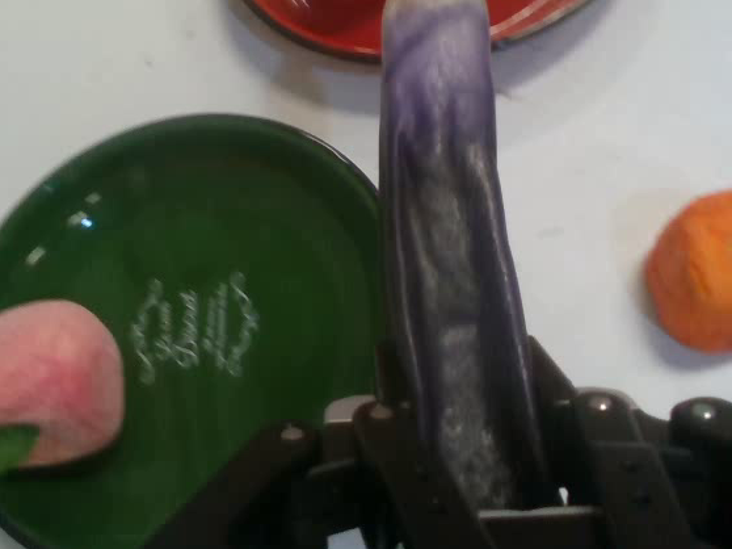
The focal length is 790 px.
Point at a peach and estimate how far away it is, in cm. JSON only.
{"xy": [30, 382], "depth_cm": 32.6}
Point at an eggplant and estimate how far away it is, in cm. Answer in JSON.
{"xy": [449, 264], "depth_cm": 17.5}
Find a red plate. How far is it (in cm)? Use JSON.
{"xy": [550, 1], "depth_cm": 42.3}
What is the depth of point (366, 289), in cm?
37.4
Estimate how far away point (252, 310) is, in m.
0.391
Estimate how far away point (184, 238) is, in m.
0.413
